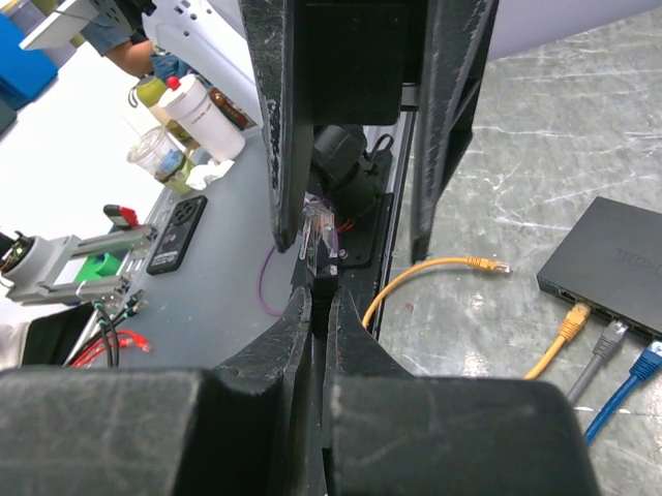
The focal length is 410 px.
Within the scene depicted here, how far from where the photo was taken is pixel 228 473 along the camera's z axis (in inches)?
1.62

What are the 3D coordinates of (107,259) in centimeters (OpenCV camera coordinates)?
(-47.1, 2.9, 82.2)

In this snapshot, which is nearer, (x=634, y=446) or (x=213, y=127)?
(x=634, y=446)

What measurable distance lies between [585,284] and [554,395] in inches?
14.03

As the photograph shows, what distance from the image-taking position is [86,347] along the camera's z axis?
0.681m

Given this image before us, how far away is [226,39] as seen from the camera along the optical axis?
412 millimetres

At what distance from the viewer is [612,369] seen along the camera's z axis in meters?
0.313

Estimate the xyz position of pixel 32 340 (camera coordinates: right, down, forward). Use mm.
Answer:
(-624, 193, 820)

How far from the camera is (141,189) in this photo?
3.357 ft

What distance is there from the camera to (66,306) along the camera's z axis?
0.874 m

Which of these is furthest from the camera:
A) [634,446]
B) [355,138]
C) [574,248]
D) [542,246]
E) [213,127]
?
[213,127]

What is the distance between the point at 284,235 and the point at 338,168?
341 millimetres

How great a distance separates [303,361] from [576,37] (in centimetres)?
65.2

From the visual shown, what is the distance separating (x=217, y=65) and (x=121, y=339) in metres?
0.469

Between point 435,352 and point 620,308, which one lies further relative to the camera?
point 435,352

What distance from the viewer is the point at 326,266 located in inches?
5.33

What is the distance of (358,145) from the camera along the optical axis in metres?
0.464
